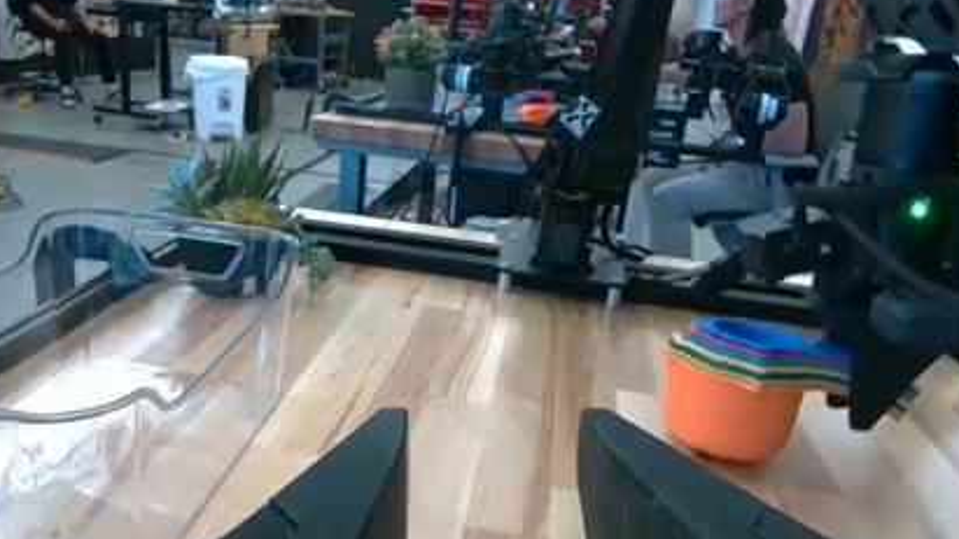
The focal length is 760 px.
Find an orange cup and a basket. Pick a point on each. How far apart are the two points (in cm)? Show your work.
Orange cup: at (733, 421), depth ≈ 46.2 cm
Basket: at (80, 428), depth ≈ 27.0 cm
Gap across the image ≈ 31.1 cm
Depth gap = 46.2 − 27.0 = 19.2 cm
Distance = √(gap across the image² + depth gap²) = √(31.1² + 19.2²) = 36.5 cm
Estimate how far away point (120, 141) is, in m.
4.463
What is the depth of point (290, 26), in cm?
442.1
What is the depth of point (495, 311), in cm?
69.7
